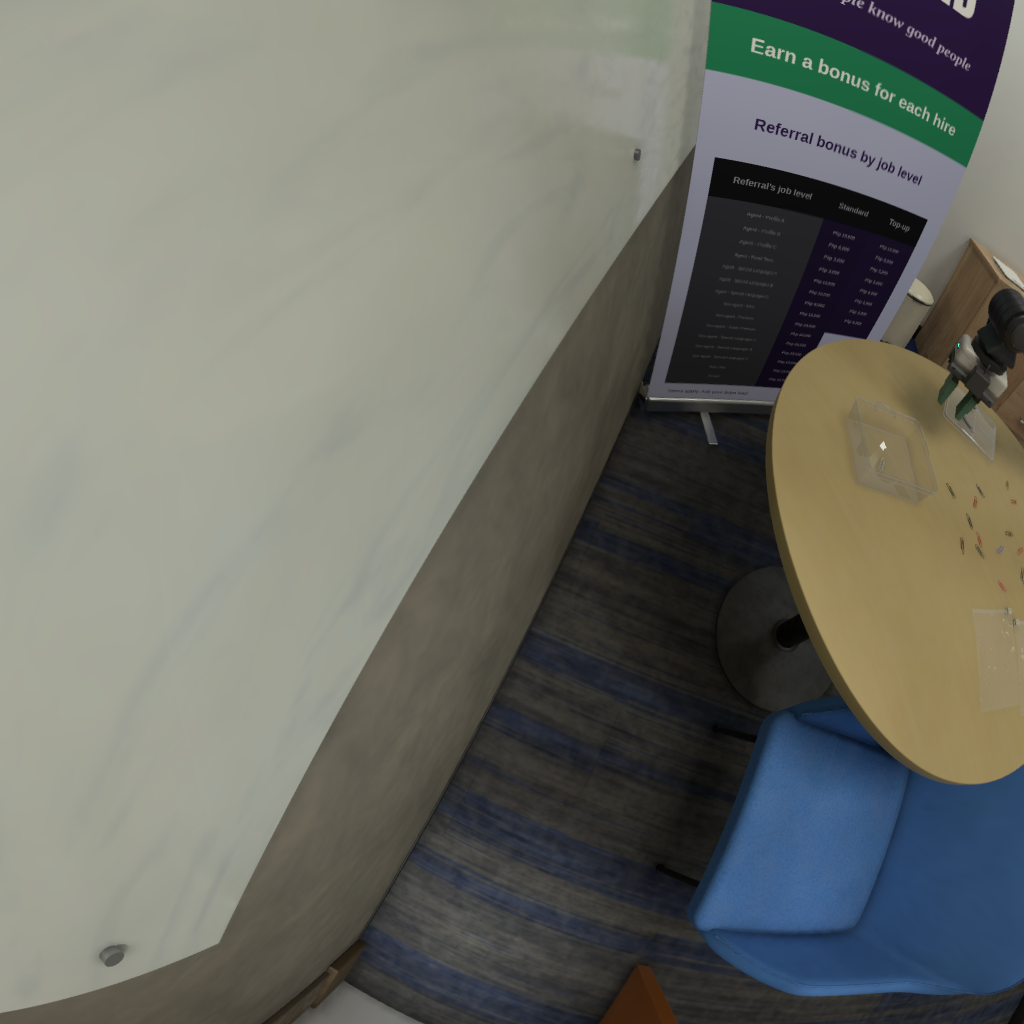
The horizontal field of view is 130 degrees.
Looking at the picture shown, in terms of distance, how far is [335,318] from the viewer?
0.178m

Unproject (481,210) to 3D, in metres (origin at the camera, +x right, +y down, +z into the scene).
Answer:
(-0.019, -0.190, 0.239)

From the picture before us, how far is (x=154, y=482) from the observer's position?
0.405ft

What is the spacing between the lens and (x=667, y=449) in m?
1.423

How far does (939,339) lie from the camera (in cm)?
142.0

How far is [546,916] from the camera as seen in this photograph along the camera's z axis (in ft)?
2.643

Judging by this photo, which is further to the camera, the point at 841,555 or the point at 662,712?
the point at 662,712

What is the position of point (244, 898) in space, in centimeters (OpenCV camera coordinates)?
(-24.5, 35.4, 25.0)

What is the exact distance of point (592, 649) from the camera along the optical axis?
3.748 feet

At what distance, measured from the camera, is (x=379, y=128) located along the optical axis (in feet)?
0.459

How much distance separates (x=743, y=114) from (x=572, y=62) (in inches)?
28.67

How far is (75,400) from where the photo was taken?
8.5cm

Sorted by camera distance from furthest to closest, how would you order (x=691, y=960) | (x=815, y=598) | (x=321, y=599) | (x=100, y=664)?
1. (x=691, y=960)
2. (x=815, y=598)
3. (x=321, y=599)
4. (x=100, y=664)

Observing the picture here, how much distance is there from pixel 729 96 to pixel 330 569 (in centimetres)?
108.1

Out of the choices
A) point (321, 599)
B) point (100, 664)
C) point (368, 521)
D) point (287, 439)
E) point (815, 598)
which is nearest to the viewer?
point (100, 664)

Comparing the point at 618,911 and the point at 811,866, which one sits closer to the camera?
the point at 811,866

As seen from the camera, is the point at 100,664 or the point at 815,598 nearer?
the point at 100,664

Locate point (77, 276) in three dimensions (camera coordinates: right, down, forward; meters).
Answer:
(-0.120, -0.065, 0.070)

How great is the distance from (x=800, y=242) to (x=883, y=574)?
0.913 m

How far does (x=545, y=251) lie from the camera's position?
1.151 feet

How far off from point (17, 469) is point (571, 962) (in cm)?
136.8

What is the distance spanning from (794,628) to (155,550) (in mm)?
1245

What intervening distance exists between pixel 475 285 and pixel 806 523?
47.0cm
